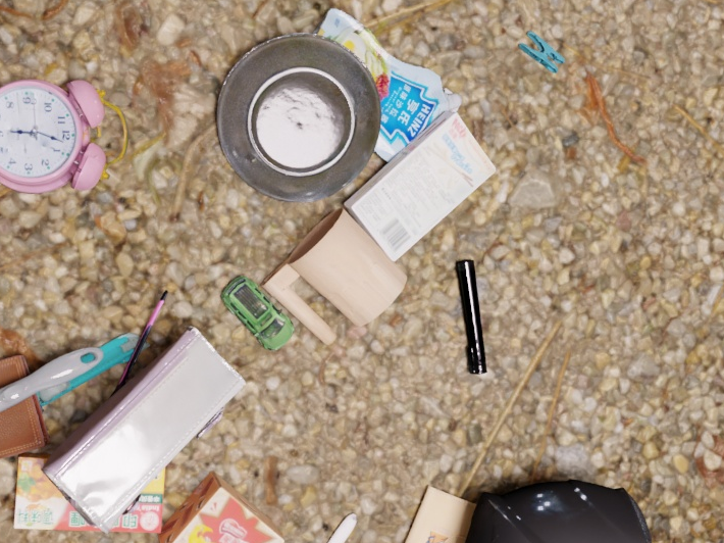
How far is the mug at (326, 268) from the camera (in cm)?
101.5
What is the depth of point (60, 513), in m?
0.99
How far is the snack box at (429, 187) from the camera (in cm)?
103.1
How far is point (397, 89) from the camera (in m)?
1.01
